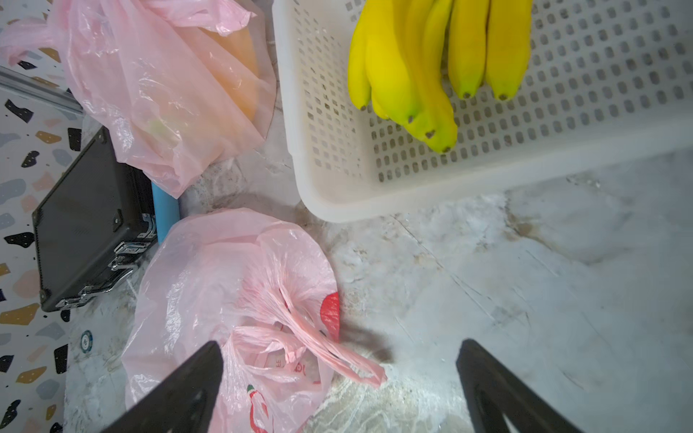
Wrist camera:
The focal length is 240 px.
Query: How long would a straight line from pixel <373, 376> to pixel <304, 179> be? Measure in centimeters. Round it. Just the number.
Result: 19
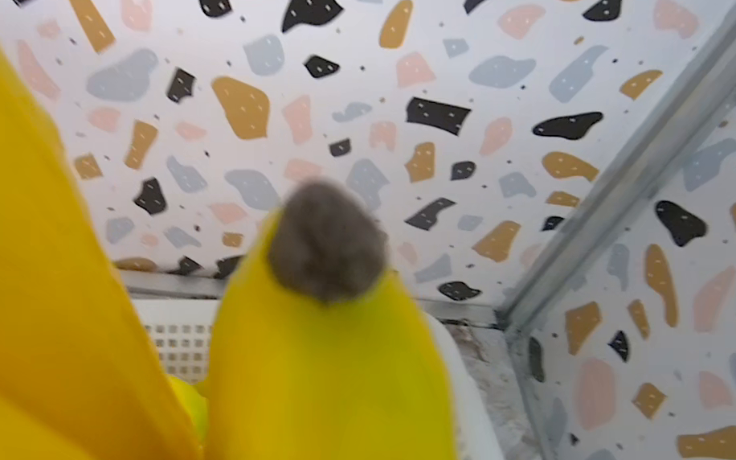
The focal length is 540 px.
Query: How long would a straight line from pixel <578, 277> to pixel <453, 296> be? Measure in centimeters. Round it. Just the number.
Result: 12
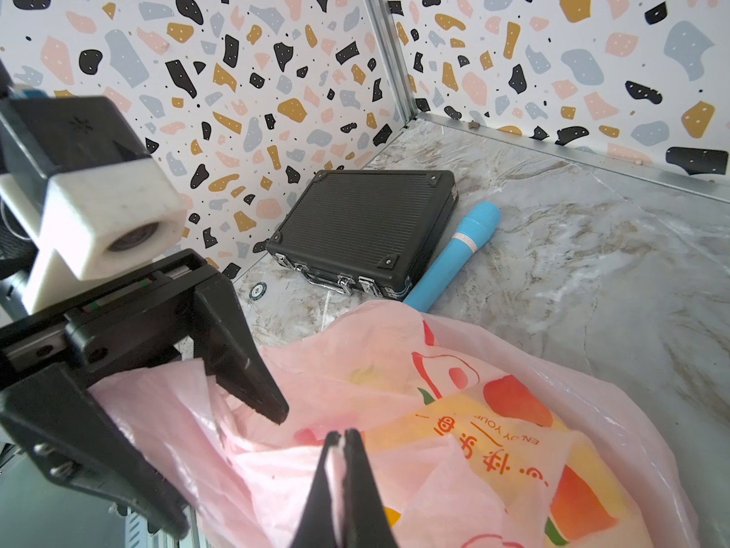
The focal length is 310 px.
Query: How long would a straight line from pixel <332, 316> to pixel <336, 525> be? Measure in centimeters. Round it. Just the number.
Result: 43
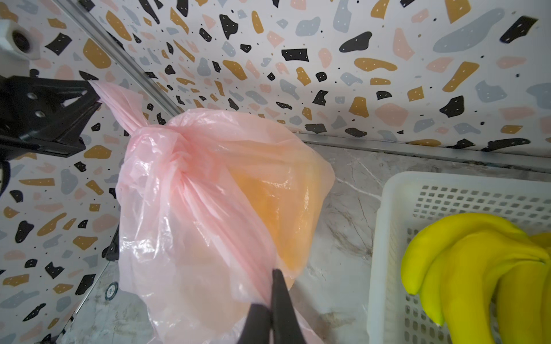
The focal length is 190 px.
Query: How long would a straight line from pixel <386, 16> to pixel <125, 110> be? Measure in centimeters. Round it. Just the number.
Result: 36
